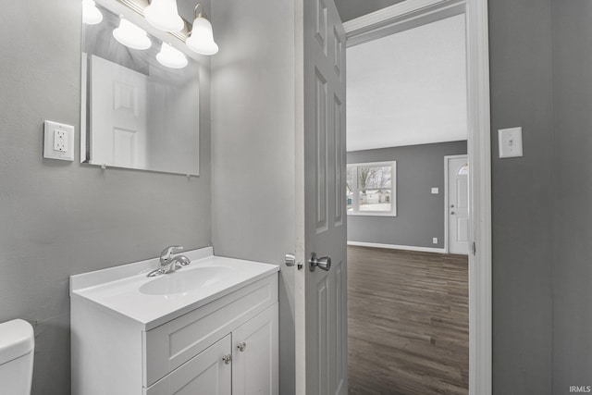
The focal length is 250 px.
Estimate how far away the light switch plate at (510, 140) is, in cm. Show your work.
Edge pixels: (510, 127), (510, 158)
True size ≈ 12.9 cm
Size in the image = 158 - 127 = 31 px
Depth = focal length · true size / size in the image = 250 · 12.9 / 31 = 104.0 cm
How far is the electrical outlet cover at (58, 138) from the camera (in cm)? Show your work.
Edge pixels: (58, 122), (58, 160)
True size ≈ 14.8 cm
Size in the image = 160 - 122 = 38 px
Depth = focal length · true size / size in the image = 250 · 14.8 / 38 = 97.4 cm
